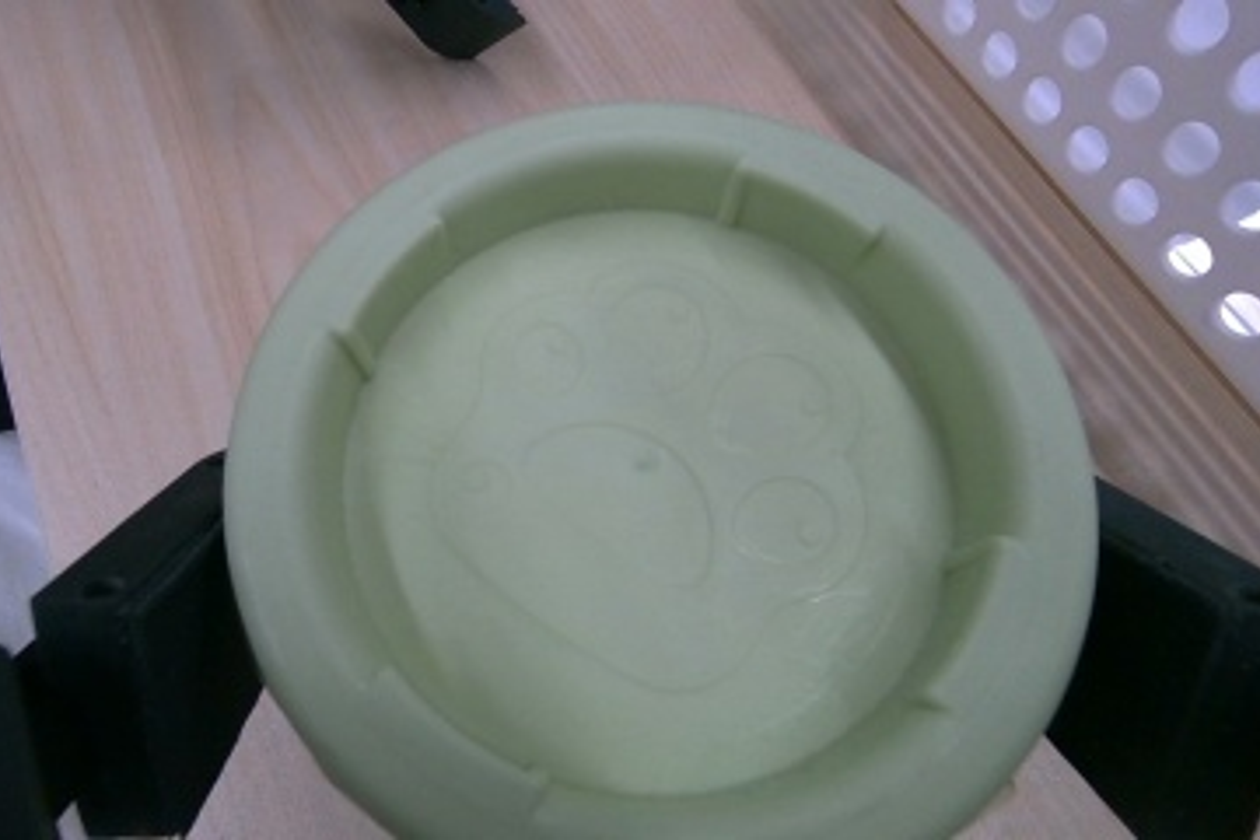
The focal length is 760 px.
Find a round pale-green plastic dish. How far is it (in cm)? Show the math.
Position in the image: (659, 491)
Edges: (229, 472), (1090, 472)
Size in pixels = 1090 - 229 = 861 px
Real size ≈ 7.3 cm
Depth = focal length * real size / size in pixels = 760 * 7.3 / 861 = 6.4 cm
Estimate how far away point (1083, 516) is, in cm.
6.3
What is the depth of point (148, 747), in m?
0.060
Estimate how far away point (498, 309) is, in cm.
7.7
